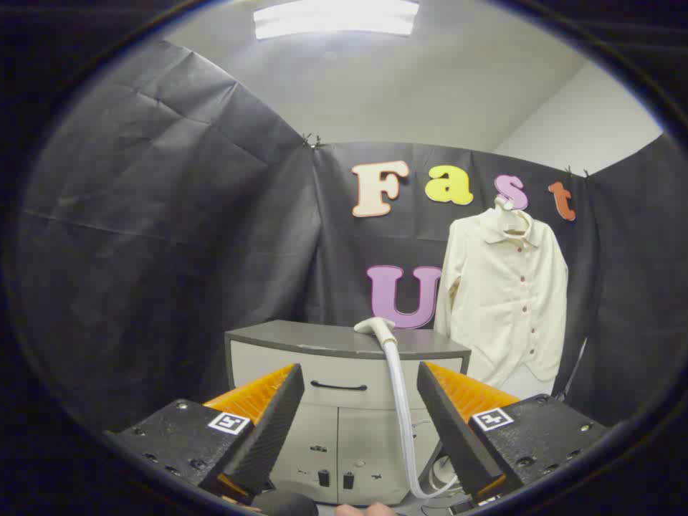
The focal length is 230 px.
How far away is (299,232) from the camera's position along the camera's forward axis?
2.896 feet

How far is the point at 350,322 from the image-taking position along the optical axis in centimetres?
93.1

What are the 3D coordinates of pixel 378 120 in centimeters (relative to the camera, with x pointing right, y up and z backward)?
(31.6, 162.5, -200.8)

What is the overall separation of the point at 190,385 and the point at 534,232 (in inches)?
46.17

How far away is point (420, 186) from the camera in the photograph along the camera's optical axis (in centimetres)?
100.0

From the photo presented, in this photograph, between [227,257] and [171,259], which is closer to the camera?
[171,259]

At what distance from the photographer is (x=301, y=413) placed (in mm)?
374

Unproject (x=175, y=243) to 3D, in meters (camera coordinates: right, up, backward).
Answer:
(-0.412, 0.046, -0.466)

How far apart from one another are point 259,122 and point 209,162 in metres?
0.301

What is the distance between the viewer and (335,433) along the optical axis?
1.164 feet

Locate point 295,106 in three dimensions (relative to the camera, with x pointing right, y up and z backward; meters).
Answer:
(-0.510, 1.684, -1.788)

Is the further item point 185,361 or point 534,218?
point 534,218

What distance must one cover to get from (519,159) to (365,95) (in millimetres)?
1537

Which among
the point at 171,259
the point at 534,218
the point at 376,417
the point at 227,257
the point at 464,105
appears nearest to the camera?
the point at 376,417

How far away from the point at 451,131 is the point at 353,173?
194.6 centimetres

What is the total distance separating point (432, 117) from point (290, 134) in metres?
1.885

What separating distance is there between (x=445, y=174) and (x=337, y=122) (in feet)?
5.048

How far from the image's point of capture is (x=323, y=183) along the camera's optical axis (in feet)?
3.439

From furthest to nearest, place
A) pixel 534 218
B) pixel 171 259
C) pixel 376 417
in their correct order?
pixel 534 218, pixel 171 259, pixel 376 417

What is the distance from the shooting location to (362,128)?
203.3 centimetres

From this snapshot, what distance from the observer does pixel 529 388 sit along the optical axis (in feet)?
1.323

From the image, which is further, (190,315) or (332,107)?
(332,107)

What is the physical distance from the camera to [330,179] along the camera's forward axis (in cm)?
105.3
